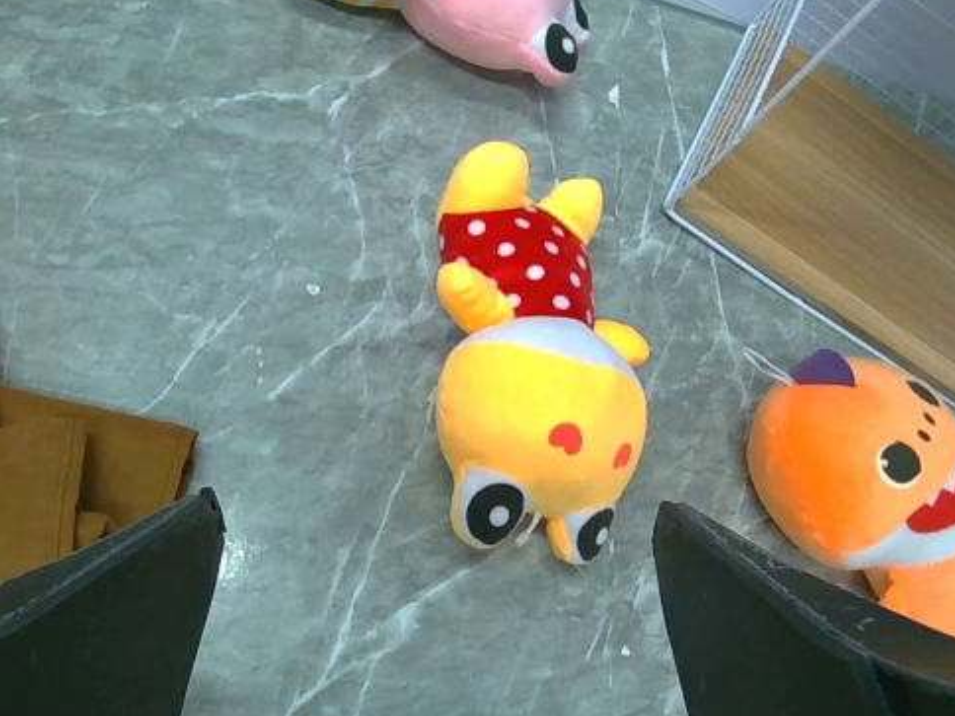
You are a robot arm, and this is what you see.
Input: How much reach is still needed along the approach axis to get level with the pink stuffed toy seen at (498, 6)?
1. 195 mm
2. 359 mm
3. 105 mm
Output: 2
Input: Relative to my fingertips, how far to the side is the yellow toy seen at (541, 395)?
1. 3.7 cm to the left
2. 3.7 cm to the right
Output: 2
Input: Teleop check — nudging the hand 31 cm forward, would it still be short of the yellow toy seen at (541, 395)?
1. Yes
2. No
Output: 2
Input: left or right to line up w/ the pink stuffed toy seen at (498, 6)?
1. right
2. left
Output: 1
